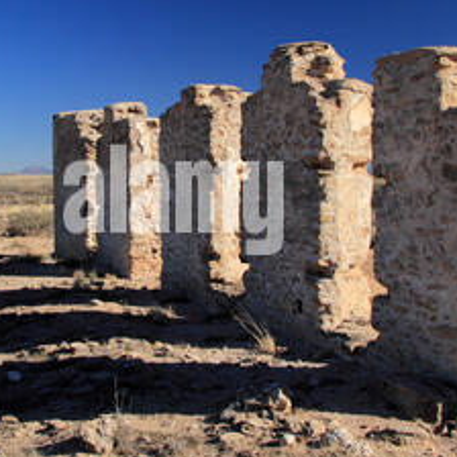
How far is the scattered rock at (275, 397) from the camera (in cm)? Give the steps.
Edge pixels: (263, 399), (291, 399)
Actual size ≈ 23.6 cm
Size in pixels = 291 − 263 = 28 px
Focal length ≈ 580 px
Distance from the camera = focal length × actual size ÷ size in pixels = 580 × 23.6 ÷ 28 = 488.9 cm
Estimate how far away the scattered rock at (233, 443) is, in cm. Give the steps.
Edge pixels: (219, 442), (247, 442)
Actual size ≈ 21.2 cm
Size in pixels = 247 − 219 = 28 px
Distance from the camera = focal length × actual size ÷ size in pixels = 580 × 21.2 ÷ 28 = 439.1 cm
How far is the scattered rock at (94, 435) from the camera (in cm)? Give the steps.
Edge pixels: (75, 436), (115, 436)
Actual size ≈ 29.9 cm
Size in pixels = 115 − 75 = 40 px
Distance from the camera = focal length × actual size ÷ size in pixels = 580 × 29.9 ÷ 40 = 433.6 cm
